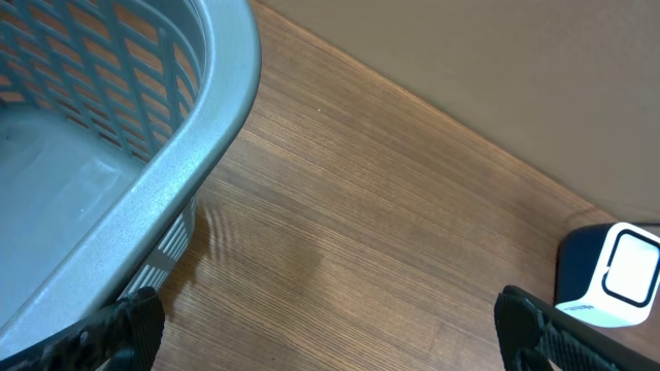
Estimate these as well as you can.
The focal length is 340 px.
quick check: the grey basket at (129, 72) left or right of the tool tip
left

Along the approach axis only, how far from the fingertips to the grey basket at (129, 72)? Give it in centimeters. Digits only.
14

